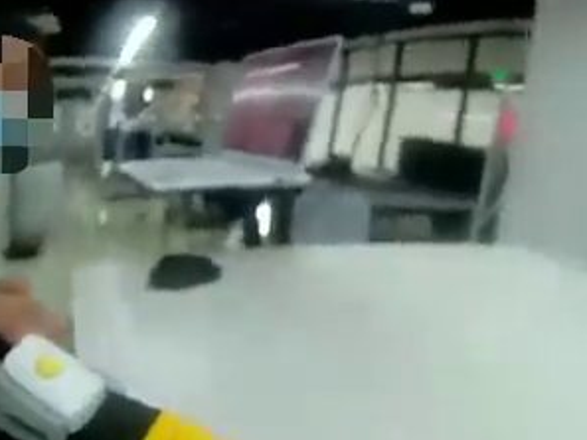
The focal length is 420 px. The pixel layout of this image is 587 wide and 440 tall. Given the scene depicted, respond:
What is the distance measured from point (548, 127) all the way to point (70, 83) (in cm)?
486.2

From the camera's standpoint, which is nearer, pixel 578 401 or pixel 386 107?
pixel 578 401

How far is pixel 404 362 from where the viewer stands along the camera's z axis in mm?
375

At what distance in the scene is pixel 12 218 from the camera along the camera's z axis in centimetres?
301.7

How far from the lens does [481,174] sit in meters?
2.77

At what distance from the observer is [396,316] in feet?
1.61

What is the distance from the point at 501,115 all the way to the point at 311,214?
151.0 cm

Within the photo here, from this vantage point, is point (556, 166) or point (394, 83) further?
point (394, 83)

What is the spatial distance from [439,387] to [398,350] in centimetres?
7.4

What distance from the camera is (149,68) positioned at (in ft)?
15.34

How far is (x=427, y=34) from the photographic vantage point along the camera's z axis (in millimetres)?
4040

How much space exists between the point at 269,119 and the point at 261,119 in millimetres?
35

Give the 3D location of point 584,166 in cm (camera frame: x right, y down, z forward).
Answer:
(188.9, -46.3, 230.5)

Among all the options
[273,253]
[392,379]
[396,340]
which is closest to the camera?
[392,379]

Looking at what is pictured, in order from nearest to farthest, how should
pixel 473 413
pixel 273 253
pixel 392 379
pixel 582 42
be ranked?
pixel 473 413
pixel 392 379
pixel 273 253
pixel 582 42

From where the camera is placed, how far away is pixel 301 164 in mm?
678

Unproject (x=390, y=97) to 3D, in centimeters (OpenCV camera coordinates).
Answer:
(101.9, -140.4, 447.1)

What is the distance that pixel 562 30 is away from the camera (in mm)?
2347

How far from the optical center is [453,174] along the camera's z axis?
293.6 centimetres

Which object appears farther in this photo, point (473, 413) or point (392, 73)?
point (392, 73)

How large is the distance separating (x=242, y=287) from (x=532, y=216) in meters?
2.65

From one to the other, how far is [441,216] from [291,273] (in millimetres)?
2258

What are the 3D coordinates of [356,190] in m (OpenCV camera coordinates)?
(0.365, -0.177, 2.437)
